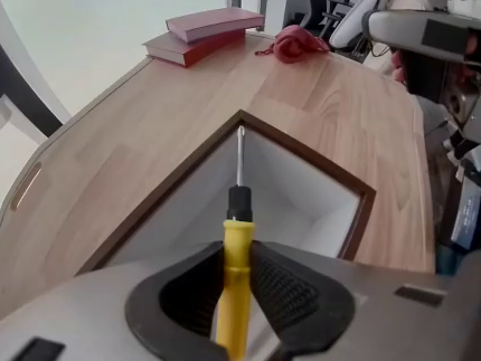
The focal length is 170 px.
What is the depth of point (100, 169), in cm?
22.2
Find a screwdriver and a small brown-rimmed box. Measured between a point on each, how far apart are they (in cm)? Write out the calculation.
Screwdriver: at (235, 271), depth ~ 10.1 cm
Small brown-rimmed box: at (360, 209), depth ~ 9.9 cm
Offset in the image plane ~ 9.6 cm
Depth offset = 10.1 - 9.9 = 0.2 cm
Distance = sqrt(offset in the image plane**2 + depth offset**2) = sqrt(9.6**2 + 0.2**2) = 9.6 cm
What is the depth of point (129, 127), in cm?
26.2
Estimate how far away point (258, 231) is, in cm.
17.7
